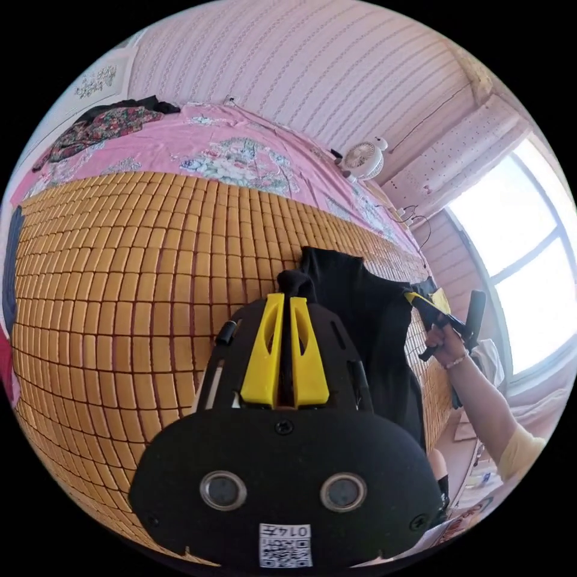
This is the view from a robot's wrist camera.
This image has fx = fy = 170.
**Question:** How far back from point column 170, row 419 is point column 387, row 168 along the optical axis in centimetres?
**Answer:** 138.8

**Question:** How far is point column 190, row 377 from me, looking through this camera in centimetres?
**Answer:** 17.7

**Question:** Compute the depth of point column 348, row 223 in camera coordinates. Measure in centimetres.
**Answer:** 57.0

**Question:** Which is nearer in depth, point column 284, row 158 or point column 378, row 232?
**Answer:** point column 284, row 158

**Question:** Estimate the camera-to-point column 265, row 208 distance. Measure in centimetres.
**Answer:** 38.1

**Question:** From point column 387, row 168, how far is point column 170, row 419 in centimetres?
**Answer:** 257.8

